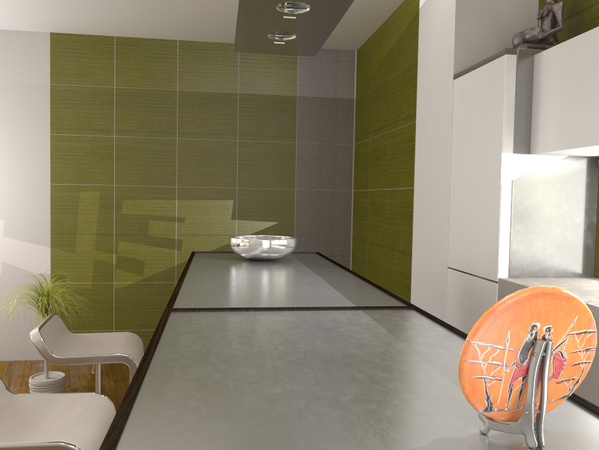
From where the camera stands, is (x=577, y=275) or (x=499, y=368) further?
(x=577, y=275)

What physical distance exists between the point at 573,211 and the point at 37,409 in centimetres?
227

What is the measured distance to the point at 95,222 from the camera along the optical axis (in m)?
4.70

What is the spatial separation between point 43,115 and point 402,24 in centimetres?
300

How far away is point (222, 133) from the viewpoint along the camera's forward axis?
4.82 m

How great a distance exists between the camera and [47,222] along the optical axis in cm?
464

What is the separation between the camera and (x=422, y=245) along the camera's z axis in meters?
3.32

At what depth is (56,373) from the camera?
12.3 ft

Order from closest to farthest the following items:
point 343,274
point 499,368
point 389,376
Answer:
1. point 499,368
2. point 389,376
3. point 343,274

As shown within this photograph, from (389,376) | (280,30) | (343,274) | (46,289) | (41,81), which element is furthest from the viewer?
(41,81)

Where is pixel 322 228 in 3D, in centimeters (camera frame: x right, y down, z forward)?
(21, 3, 499)

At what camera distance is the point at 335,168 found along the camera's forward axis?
196 inches

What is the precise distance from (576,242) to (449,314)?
2.47ft

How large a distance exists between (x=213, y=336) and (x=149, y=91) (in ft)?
13.1

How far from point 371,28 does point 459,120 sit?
5.88 ft

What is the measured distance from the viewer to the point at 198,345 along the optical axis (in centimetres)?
107

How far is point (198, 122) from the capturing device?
4784 millimetres

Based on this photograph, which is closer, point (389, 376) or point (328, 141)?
point (389, 376)

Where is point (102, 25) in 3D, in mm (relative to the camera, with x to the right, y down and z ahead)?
(-1555, -1577, 4347)

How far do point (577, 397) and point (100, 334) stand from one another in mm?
2321

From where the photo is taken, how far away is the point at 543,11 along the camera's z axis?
104 inches

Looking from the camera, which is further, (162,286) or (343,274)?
(162,286)

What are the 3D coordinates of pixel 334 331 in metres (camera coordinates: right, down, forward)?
(0.08, 0.23, 1.20)
